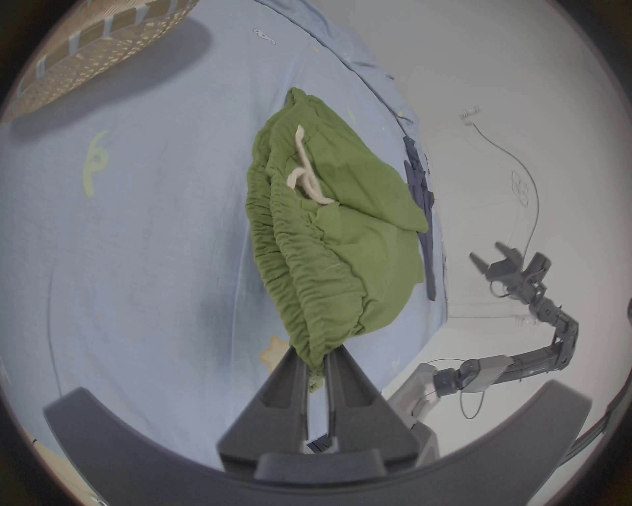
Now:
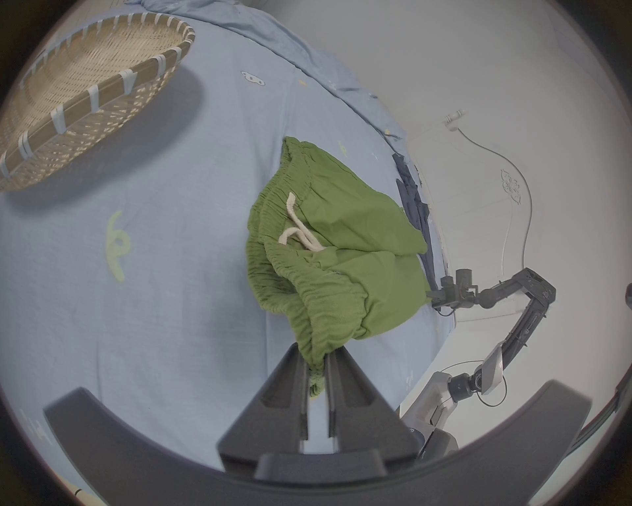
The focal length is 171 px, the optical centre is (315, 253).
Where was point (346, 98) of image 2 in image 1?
[360, 72]
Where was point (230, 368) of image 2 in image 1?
[187, 309]
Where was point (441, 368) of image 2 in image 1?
[427, 360]
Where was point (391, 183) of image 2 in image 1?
[398, 162]
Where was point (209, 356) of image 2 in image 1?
[164, 291]
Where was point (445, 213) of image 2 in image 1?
[449, 206]
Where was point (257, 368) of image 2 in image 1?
[219, 316]
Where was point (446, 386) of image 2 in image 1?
[432, 379]
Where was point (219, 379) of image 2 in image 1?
[172, 321]
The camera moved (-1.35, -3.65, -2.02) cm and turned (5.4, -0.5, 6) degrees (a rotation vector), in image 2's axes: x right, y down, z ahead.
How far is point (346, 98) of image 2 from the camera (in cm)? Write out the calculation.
Match in image 1: (360, 72)
Lens distortion: too large to triangulate
Depth: about 47.6 cm
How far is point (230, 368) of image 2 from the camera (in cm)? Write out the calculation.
Match in image 1: (187, 309)
Lens distortion: too large to triangulate
Depth: about 11.4 cm
